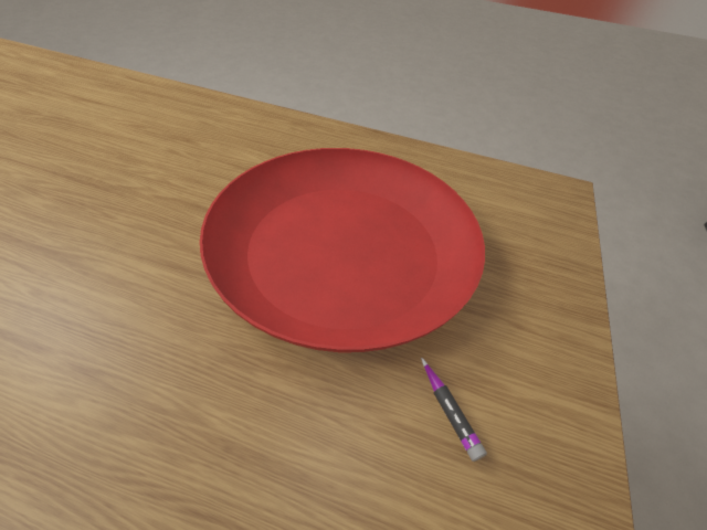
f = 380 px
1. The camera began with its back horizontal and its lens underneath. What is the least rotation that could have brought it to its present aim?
about 41°
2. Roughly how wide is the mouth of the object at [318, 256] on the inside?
about 275 mm
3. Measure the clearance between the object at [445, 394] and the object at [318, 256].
about 20 mm
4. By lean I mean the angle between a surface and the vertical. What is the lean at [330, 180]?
about 61°
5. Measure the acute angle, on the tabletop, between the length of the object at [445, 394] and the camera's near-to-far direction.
about 28°
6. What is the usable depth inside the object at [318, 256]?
about 34 mm
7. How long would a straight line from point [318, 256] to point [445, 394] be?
about 184 mm
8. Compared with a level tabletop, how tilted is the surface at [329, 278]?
about 0°
